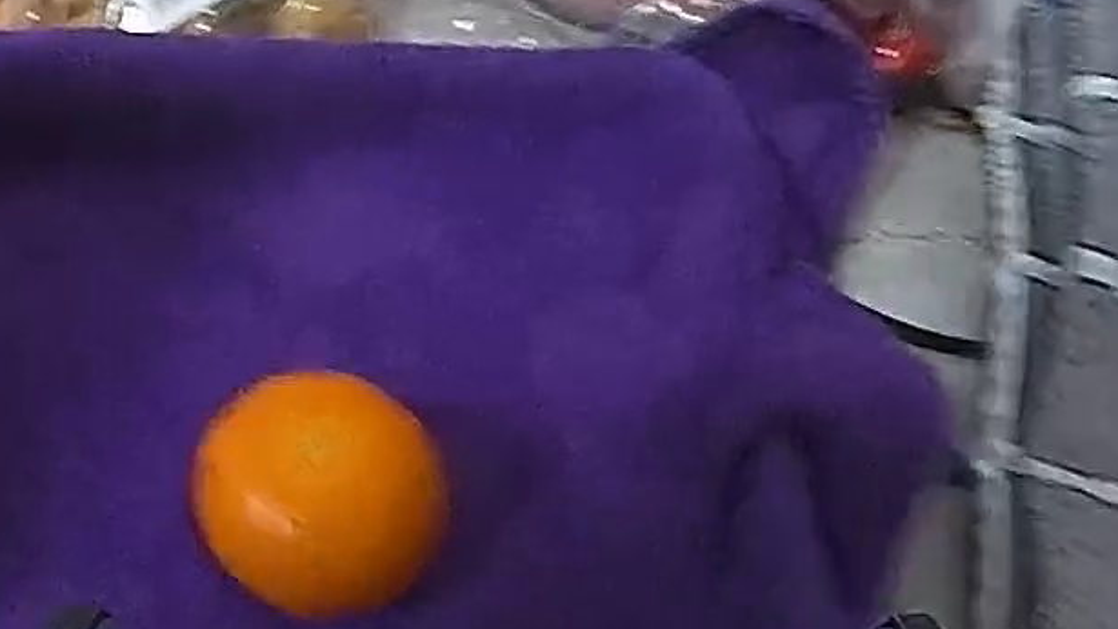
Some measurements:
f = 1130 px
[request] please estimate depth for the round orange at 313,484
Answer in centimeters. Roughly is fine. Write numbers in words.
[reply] seventeen centimetres
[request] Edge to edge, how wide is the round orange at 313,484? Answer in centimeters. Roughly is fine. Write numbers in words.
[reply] four centimetres
